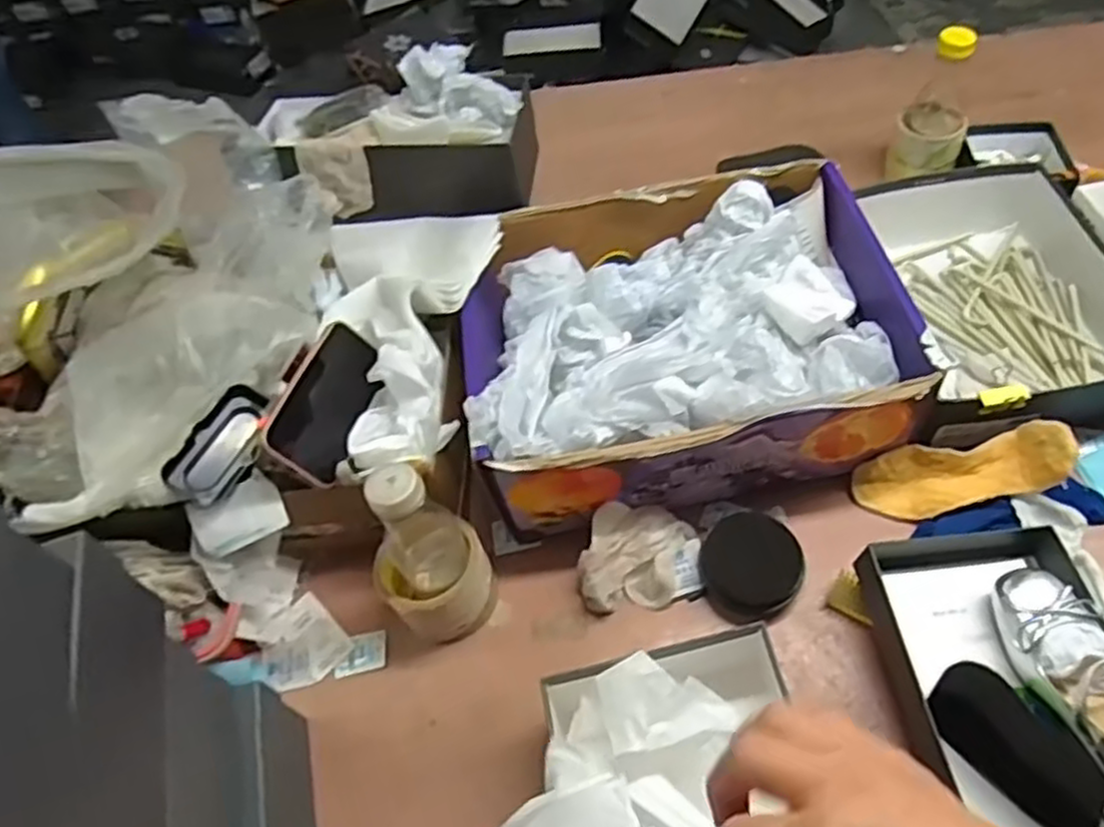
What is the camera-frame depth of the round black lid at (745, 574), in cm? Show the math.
Edges: (750, 510), (750, 623)
Physical size across the view ≈ 10.3 cm
Apparent size = 623 − 510 = 113 px
Focal length ≈ 770 px
Distance = focal length × physical size ÷ apparent size = 770 × 10.3 ÷ 113 = 70.2 cm
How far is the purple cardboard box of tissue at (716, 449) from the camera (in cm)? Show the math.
Edges: (467, 389), (911, 298)
Physical size across the view ≈ 45.0 cm
Apparent size = √((911 − 467)² + (389 − 298)²) = 453 px
Distance = focal length × physical size ÷ apparent size = 770 × 45.0 ÷ 453 = 76.5 cm
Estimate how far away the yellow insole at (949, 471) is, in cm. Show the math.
Edges: (850, 494), (1079, 448)
Physical size across the view ≈ 21.8 cm
Apparent size = √((1079 − 850)² + (494 − 448)²) = 234 px
Distance = focal length × physical size ÷ apparent size = 770 × 21.8 ÷ 234 = 71.7 cm
